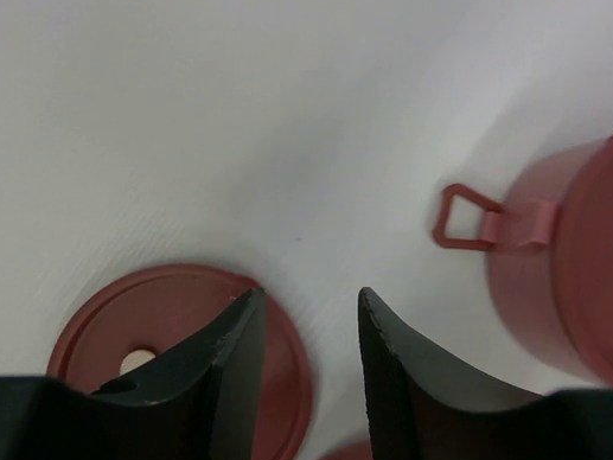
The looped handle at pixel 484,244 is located 16.8 centimetres from the end effector's fingertips.
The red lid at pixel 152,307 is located 14.1 centimetres from the end effector's fingertips.
